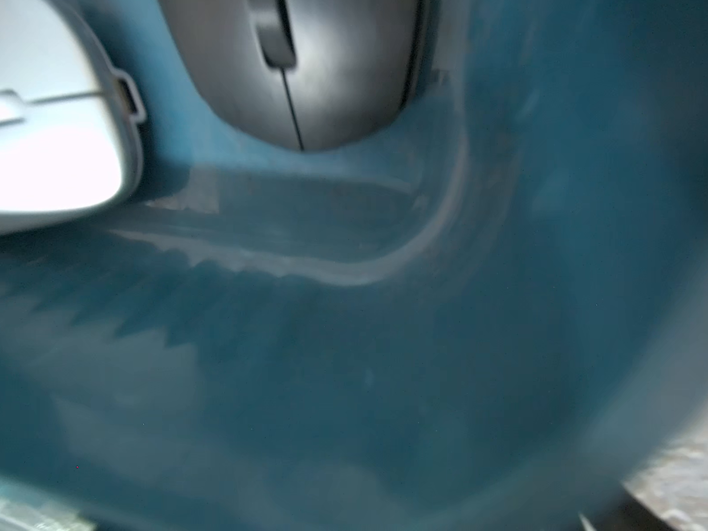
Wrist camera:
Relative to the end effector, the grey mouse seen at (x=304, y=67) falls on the left.
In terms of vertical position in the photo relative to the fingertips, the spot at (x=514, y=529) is further down.
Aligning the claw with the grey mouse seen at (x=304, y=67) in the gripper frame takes 1.7 cm to the left and 9.3 cm up.
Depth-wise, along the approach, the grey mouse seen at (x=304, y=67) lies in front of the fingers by 0.8 cm.
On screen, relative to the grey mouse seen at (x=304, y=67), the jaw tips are lower.
